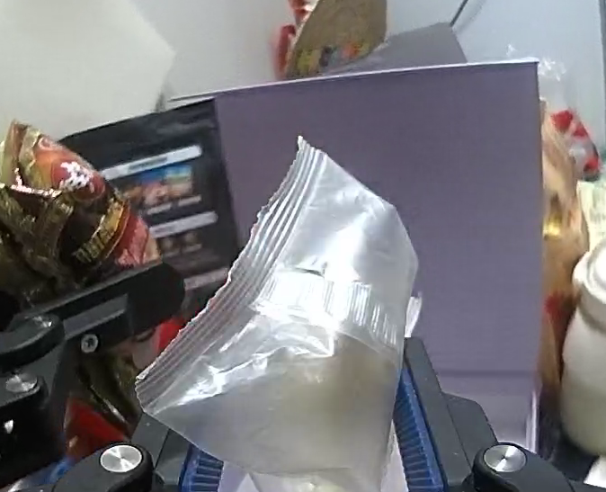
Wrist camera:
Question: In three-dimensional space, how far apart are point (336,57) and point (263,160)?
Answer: approx. 35.3 cm

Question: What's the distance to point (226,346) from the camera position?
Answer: approx. 9.2 cm

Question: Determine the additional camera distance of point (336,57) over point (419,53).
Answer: approx. 12.9 cm

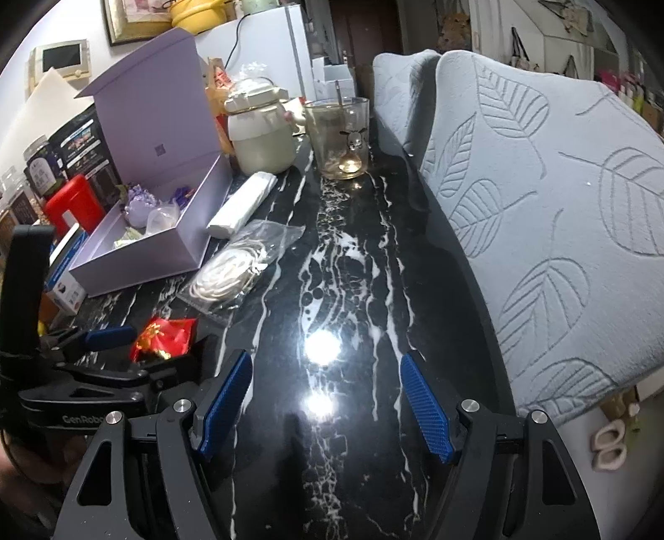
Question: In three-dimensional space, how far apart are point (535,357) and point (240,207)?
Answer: approx. 34.5 cm

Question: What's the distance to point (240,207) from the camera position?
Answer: approx. 29.5 cm

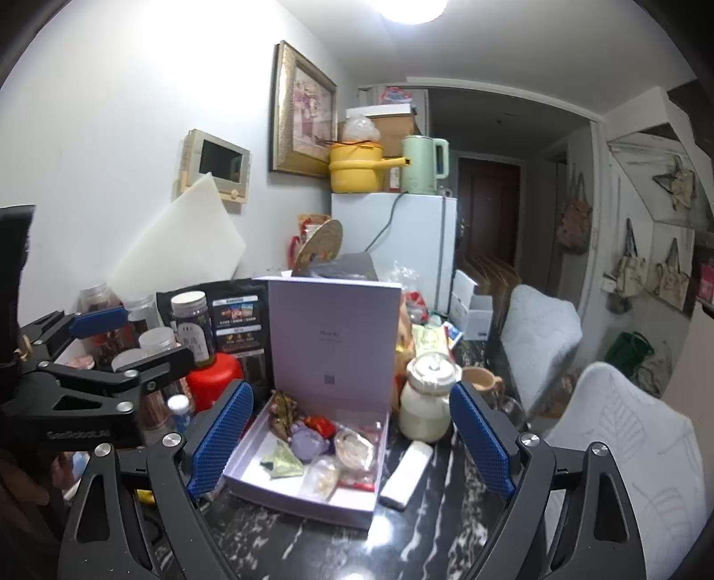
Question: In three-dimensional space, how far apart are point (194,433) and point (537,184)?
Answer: approx. 380.9 cm

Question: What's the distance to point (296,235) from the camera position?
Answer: approx. 101.0 cm

